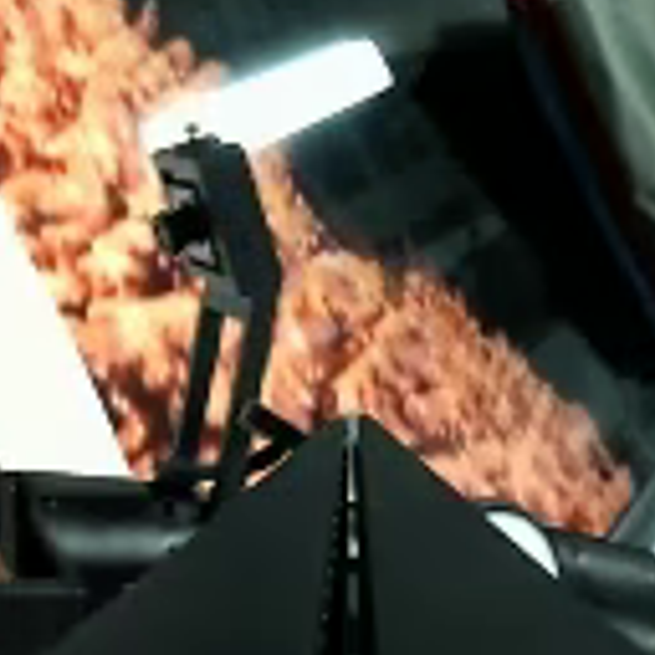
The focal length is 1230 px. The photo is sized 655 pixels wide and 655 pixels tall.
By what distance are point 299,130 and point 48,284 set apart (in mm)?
229

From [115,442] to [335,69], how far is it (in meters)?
0.324

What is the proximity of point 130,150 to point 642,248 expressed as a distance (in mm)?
483

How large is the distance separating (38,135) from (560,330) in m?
0.441

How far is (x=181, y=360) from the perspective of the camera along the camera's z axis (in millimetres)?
630

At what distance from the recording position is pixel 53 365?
56.8 cm

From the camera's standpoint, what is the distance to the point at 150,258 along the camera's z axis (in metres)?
0.633

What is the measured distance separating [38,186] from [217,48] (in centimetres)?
17.3

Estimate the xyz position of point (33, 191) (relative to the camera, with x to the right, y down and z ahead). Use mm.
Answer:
(-142, -65, 591)

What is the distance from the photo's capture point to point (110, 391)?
59.2cm

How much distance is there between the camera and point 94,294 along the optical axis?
602 millimetres

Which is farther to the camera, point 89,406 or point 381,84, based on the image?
point 381,84

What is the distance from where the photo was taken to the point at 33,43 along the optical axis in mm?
617

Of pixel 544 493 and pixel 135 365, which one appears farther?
pixel 544 493

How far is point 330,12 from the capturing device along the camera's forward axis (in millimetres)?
808

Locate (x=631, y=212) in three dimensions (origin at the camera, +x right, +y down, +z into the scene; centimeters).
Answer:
(23.9, -9.0, 95.9)

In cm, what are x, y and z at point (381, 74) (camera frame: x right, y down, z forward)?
(3.6, -17.2, 82.9)

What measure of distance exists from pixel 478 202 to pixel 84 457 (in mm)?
404

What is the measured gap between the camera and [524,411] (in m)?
0.840

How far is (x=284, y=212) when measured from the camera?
72.0cm
